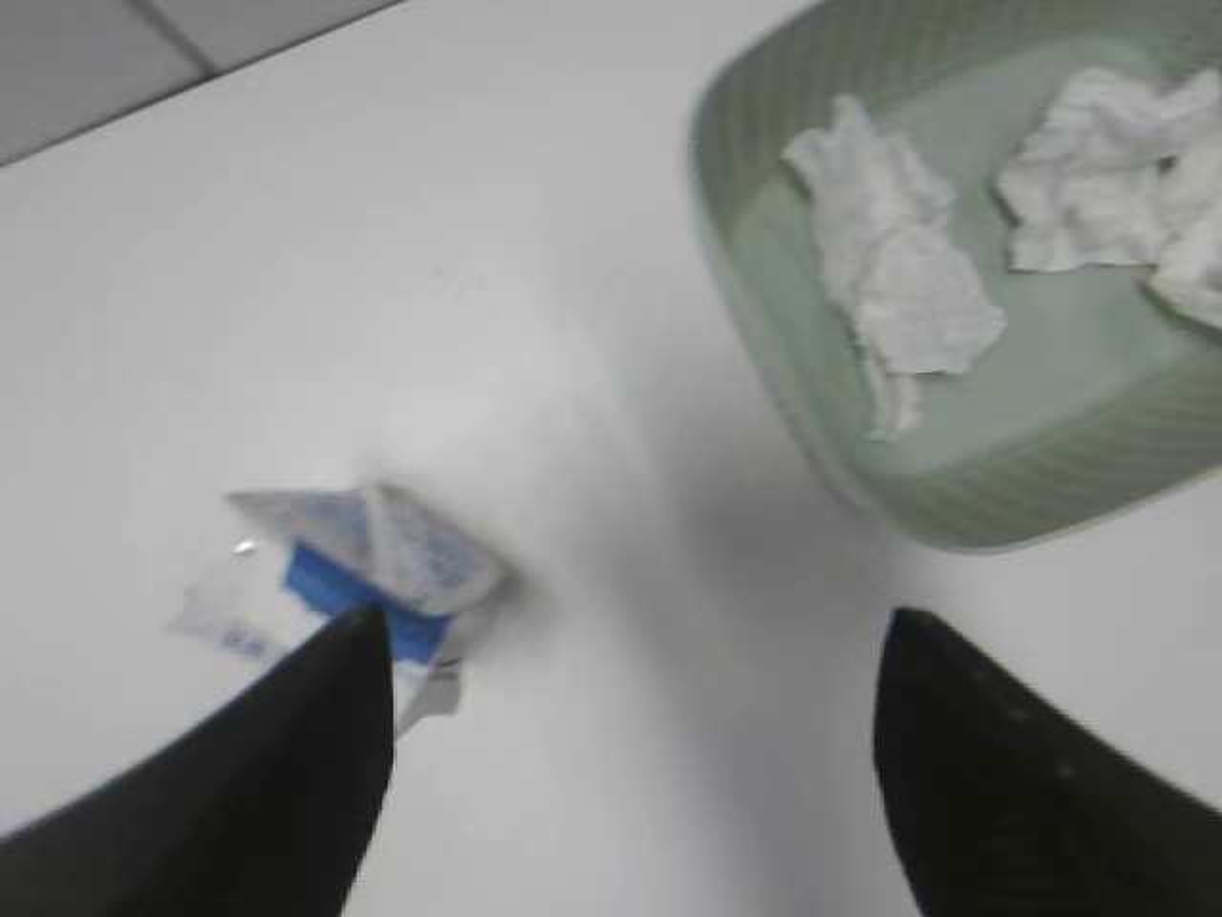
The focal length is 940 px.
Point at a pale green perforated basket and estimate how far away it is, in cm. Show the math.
Location: (1089, 411)
Endpoints: (718, 275), (1142, 275)
Size in the image = 1142 - 718 = 424 px
Actual size ~ 14.4 cm
Depth = focal length * actual size / size in the image = 940 * 14.4 / 424 = 31.9 cm
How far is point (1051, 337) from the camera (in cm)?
32.0
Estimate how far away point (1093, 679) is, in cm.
31.8
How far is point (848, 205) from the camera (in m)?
0.310
